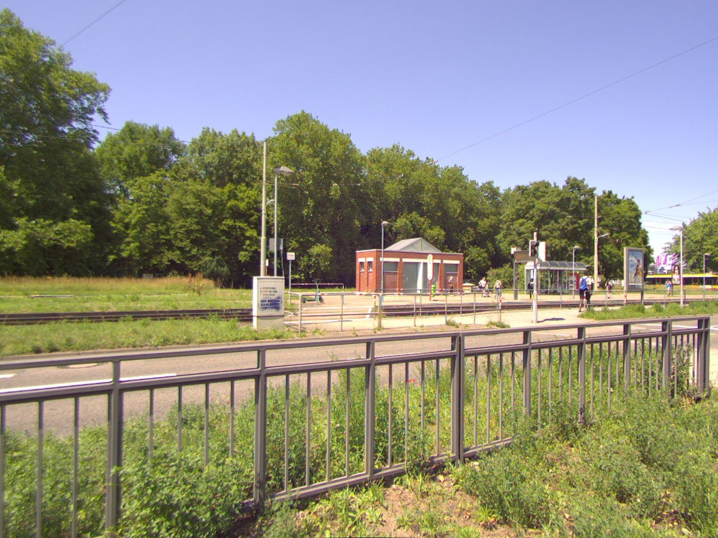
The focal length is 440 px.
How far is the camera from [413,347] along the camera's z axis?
9722 millimetres

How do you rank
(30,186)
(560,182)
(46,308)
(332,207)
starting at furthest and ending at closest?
1. (560,182)
2. (332,207)
3. (30,186)
4. (46,308)

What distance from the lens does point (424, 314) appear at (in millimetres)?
16126

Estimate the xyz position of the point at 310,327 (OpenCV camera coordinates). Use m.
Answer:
(-1.28, 1.50, 11.84)

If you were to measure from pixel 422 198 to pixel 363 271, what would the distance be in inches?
1529

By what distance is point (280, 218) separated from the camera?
5343 cm

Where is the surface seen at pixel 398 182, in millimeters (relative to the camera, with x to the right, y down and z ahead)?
(6087, -12787, 67772)

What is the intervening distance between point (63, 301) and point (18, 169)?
27.1 meters

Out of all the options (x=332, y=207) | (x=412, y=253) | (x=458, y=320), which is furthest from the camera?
(x=332, y=207)

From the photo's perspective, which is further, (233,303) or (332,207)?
(332,207)

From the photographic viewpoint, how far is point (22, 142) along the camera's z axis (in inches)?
1488

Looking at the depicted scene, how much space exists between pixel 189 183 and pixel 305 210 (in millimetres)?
13297

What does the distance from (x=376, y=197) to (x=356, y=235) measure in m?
18.2

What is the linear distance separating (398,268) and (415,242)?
2624mm

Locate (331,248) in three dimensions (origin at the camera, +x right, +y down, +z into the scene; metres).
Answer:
(-3.63, -2.68, 59.58)

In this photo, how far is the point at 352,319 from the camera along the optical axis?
47.1 ft

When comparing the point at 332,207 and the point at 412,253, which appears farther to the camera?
the point at 332,207

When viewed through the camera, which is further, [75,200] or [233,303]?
[75,200]

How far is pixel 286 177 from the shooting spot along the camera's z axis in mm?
52805

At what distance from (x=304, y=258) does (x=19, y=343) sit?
45571 millimetres

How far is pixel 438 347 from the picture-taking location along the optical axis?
963cm

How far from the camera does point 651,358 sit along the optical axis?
4704 mm

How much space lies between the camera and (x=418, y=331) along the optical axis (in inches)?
510
